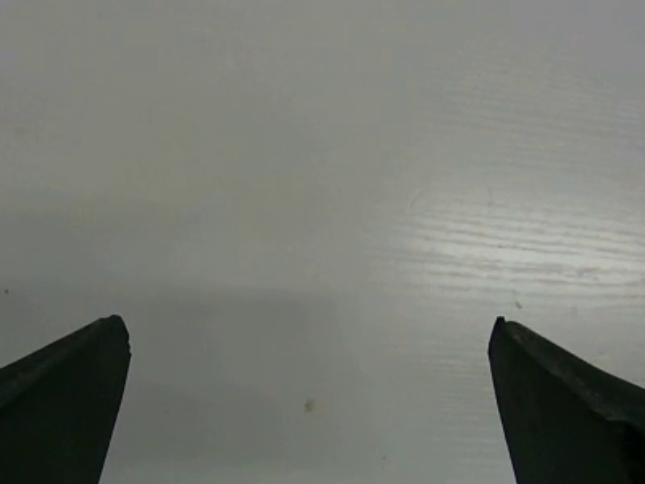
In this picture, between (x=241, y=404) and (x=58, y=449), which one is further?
(x=241, y=404)

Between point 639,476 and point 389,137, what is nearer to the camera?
point 639,476

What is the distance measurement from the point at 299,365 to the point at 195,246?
0.233ft

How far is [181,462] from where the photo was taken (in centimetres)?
28.3

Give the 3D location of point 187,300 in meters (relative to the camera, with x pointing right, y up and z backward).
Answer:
(-0.060, -0.027, -0.285)

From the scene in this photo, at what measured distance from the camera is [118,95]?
0.942 feet

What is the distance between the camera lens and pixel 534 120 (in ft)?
0.954

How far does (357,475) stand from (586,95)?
20.4 centimetres

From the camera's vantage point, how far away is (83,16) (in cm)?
28.8

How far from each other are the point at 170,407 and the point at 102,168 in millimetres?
111

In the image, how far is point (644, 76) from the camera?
0.960ft

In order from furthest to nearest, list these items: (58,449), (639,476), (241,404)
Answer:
(241,404) > (58,449) > (639,476)

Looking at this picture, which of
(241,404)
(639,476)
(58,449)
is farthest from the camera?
(241,404)

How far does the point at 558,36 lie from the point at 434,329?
5.83 inches

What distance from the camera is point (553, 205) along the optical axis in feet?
0.951

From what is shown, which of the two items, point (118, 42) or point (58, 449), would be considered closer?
point (58, 449)

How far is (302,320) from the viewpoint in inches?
11.25

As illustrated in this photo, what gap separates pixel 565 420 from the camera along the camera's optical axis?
10.2 cm

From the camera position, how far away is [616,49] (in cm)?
29.3

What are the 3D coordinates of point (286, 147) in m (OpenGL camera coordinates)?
(-0.016, 0.043, -0.288)

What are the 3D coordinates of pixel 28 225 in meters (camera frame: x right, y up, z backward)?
(-0.132, 0.007, -0.285)

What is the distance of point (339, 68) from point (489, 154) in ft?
0.260

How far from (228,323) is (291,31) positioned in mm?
136
